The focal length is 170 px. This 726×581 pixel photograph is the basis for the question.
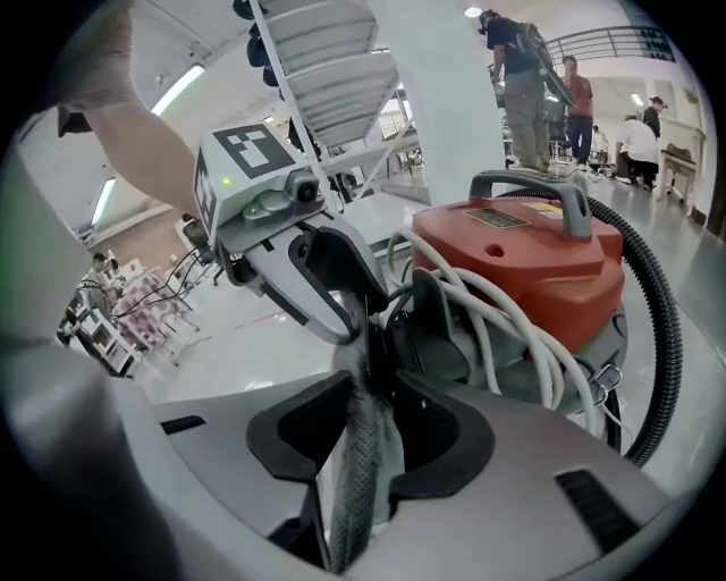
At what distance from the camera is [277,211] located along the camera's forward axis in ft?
0.371

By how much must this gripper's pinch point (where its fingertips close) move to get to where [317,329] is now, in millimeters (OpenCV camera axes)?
(-29, -26, 5)

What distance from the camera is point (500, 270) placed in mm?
83

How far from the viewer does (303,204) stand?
12.9 cm

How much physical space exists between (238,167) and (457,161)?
24.85 inches

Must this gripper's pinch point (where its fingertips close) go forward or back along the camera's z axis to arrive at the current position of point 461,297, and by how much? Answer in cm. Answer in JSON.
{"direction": "back", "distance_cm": 2.0}

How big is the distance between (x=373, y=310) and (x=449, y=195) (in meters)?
0.606

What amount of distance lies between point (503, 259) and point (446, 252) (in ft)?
0.124

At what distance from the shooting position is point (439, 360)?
0.096 metres

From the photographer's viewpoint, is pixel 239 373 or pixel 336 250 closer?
pixel 336 250

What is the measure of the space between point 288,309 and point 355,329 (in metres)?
0.050

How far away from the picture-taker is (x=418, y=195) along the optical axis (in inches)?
46.85

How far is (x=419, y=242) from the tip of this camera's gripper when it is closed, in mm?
95

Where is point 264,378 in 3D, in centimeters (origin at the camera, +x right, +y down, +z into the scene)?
(-43.7, 36.7, 59.4)

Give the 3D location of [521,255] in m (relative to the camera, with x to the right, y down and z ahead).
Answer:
(0.090, -0.020, 0.082)

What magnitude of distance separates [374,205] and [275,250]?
1.550 meters

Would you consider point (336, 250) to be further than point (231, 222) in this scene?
Yes

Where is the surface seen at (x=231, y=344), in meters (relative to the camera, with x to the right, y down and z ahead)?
(-0.817, 0.323, 0.822)

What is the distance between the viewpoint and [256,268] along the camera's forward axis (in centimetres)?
10.5

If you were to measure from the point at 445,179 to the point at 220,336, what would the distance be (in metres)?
1.525

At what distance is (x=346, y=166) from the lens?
731mm

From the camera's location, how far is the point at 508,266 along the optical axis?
0.080 metres

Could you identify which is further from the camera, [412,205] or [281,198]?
[412,205]

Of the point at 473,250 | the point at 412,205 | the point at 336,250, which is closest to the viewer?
the point at 473,250

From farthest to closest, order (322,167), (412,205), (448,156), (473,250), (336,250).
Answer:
(412,205)
(322,167)
(448,156)
(336,250)
(473,250)

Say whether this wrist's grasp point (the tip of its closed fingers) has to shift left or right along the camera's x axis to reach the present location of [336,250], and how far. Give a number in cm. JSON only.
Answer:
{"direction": "left", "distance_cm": 2.6}

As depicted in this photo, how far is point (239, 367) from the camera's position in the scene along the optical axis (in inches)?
26.46
